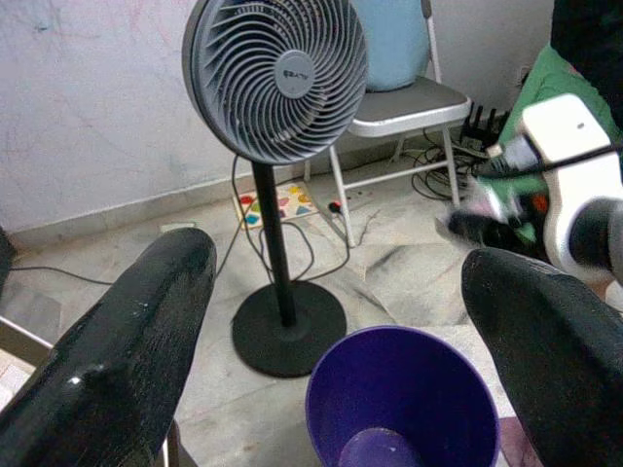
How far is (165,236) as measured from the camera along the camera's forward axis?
0.090 m

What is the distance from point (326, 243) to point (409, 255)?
24.5cm

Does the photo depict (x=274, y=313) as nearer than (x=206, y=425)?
No

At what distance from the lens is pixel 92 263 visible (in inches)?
46.15

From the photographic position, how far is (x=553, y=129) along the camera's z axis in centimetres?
24.1

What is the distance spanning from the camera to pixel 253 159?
0.537 m

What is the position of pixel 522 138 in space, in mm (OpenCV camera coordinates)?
(131, -61, 246)

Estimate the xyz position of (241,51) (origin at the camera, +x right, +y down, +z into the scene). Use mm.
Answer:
(-85, -219, 468)

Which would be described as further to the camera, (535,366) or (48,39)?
(48,39)

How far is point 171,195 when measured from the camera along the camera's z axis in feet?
4.280

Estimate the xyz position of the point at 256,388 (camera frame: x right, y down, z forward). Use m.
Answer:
(-0.126, 0.340, 0.875)

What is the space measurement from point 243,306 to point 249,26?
0.704m

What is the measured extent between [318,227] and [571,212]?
3.360 ft

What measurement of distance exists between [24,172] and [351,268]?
0.956m

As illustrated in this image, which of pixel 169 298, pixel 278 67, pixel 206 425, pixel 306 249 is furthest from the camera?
pixel 306 249

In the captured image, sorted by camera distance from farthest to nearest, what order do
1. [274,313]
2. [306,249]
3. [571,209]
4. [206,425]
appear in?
[306,249] > [274,313] > [206,425] > [571,209]

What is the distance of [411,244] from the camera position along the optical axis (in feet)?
3.882

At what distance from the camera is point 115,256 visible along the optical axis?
119.2 centimetres

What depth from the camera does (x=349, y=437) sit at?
0.768 m

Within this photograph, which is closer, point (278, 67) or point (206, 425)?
point (278, 67)

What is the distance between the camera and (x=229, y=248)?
3.952ft

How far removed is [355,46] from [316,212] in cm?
78.4

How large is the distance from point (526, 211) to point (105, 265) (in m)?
1.178
